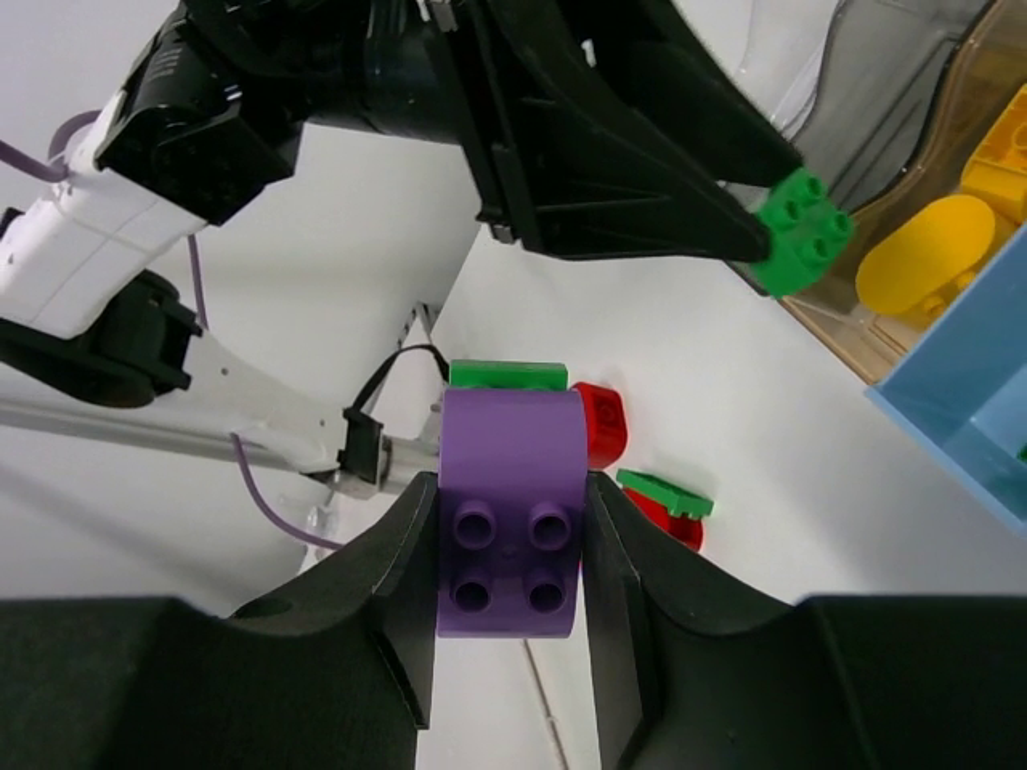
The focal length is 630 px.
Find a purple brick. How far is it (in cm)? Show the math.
Location: (515, 445)
Edges: (511, 636), (514, 391)
Apparent size = sqrt((514 - 511)**2 + (636 - 391)**2) = 245 px
Physical size ~ 5.5 cm
Distance from the camera = focal length * physical size / apparent size = 630 * 5.5 / 245 = 14.1 cm
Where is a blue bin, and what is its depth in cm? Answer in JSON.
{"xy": [957, 392], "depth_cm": 26.6}
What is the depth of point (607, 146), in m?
0.196
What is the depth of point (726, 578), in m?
0.084
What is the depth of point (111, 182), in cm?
28.6
